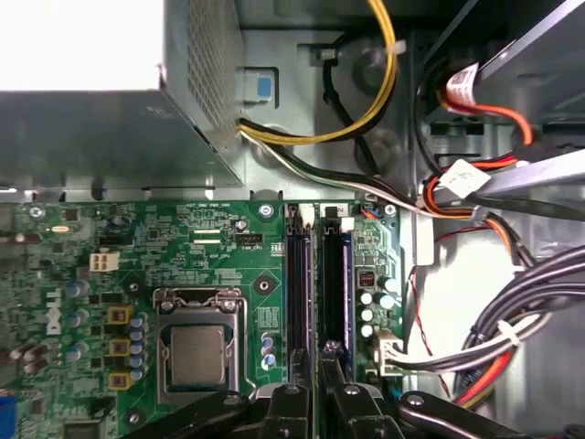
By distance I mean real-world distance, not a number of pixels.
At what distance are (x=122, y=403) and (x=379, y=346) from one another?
0.15m

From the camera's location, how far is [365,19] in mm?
215

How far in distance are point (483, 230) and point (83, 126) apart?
0.740 feet

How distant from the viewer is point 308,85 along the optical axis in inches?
8.89

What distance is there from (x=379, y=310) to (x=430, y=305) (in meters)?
0.04

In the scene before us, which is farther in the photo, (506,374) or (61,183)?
(506,374)

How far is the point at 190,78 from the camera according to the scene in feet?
0.30

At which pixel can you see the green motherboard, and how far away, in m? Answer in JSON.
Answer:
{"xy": [200, 256], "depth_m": 0.210}

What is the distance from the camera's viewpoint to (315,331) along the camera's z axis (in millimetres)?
203

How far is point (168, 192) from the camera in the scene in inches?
8.48

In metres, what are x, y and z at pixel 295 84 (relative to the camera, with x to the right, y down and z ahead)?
(0.003, -0.087, 0.226)

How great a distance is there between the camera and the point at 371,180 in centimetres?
21.0

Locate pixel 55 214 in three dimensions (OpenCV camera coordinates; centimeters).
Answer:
(-13.7, -0.6, 20.9)

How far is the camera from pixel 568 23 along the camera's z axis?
4.53 inches

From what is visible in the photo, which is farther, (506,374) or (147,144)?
(506,374)

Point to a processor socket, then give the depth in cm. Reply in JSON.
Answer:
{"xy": [196, 352], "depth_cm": 20.3}

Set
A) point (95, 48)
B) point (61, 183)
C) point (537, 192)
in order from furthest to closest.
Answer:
point (61, 183) > point (537, 192) > point (95, 48)

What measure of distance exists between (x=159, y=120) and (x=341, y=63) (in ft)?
0.56

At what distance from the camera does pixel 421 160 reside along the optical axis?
0.22 m
